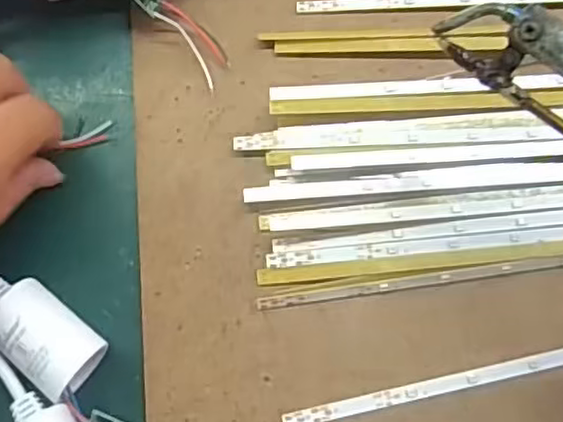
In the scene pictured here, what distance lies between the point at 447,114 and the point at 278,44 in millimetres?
81

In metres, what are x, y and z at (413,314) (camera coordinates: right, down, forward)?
(0.053, 0.041, 0.278)

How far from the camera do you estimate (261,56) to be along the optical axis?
29.4 cm

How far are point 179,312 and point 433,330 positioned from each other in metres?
0.104

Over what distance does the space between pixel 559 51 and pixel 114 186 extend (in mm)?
185

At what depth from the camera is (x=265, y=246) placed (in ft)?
0.921

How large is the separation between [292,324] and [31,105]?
136 mm

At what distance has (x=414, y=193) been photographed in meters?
0.280

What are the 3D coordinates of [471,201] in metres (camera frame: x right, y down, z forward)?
(0.078, -0.005, 0.280)

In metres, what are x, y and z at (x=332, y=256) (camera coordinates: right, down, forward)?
(0.020, 0.018, 0.277)

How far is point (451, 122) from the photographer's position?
0.940 feet

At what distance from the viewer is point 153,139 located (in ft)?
0.936

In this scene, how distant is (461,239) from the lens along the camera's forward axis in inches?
10.93

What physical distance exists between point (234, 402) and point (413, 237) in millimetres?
99

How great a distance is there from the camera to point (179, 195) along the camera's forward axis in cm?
28.3

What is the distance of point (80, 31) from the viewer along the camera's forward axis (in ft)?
1.079

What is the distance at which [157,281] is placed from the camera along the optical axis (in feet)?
0.907

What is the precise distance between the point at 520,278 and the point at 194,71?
16.5 cm
